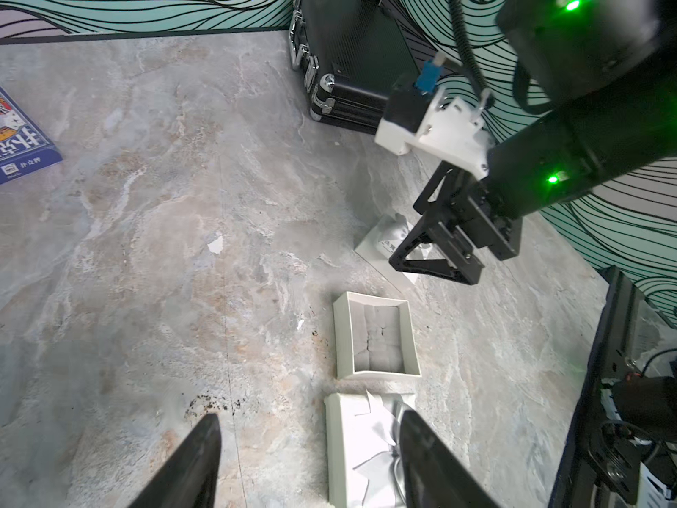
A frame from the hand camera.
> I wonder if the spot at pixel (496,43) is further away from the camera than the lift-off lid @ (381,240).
yes
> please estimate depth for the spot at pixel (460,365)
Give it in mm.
338
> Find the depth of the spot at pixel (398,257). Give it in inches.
11.5
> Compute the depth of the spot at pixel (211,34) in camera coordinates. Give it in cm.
45.4
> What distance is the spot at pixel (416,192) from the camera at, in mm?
456
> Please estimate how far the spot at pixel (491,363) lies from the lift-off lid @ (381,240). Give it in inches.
7.6
